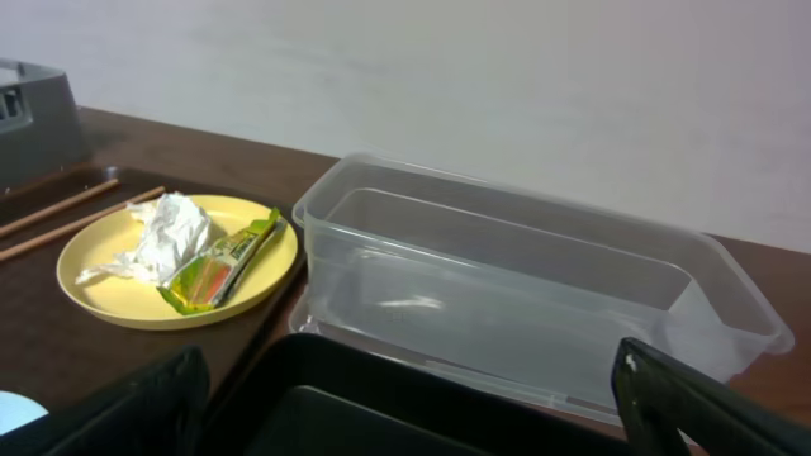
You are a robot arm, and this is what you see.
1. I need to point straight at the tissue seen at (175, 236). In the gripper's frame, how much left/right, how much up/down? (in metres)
The gripper should go 0.195 metres left and 0.082 metres down.
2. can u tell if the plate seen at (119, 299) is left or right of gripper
Looks like left.
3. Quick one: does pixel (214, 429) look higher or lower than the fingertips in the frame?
In the frame, pixel (214, 429) appears lower than the fingertips.
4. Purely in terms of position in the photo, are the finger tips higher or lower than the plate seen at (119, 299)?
The finger tips are lower in the photo.
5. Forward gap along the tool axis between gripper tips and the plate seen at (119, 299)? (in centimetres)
The plate seen at (119, 299): 19.0 centimetres.
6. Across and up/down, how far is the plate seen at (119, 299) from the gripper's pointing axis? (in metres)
The in-plane displacement from the gripper axis to the plate seen at (119, 299) amounts to 0.220 metres left and 0.112 metres down.
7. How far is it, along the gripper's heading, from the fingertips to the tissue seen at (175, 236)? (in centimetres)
About 24.2 centimetres, forward only.
